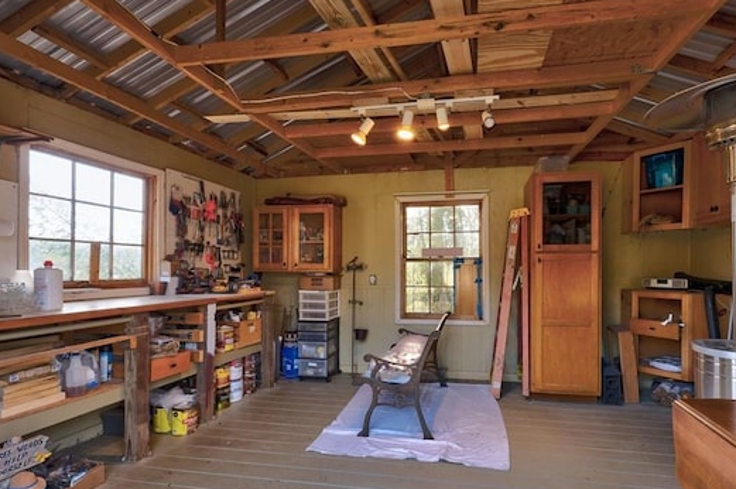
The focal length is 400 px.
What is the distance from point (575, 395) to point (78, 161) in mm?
4571

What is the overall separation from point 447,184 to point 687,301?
2.56 m

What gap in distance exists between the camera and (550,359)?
11.7 feet

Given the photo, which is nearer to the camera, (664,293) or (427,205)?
(664,293)

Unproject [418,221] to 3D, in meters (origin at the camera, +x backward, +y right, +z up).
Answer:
(-4.77, 0.62, 0.27)

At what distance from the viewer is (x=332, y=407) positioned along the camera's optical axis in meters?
3.56

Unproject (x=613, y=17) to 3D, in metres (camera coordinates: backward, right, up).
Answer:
(-1.81, 1.13, 1.03)

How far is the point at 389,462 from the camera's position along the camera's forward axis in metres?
2.51

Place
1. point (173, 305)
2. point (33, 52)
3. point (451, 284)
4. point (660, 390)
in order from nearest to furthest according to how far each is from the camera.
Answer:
point (33, 52), point (173, 305), point (660, 390), point (451, 284)

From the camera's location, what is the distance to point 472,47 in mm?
2420

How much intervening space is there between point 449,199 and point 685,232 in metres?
2.45

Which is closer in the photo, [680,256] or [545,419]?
[545,419]

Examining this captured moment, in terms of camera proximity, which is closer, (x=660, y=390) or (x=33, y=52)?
(x=33, y=52)

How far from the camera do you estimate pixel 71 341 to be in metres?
2.73

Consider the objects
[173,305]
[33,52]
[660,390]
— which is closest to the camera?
[33,52]

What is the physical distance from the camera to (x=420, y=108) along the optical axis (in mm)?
2836

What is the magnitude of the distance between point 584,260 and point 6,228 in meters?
4.24

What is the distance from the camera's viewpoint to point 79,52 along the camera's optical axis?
261cm

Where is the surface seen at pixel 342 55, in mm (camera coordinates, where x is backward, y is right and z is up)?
(-3227, -187, 1470)

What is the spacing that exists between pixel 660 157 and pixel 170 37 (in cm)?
405

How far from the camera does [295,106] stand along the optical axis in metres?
2.99

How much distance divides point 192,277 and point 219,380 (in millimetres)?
1039

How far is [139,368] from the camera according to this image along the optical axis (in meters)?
2.63
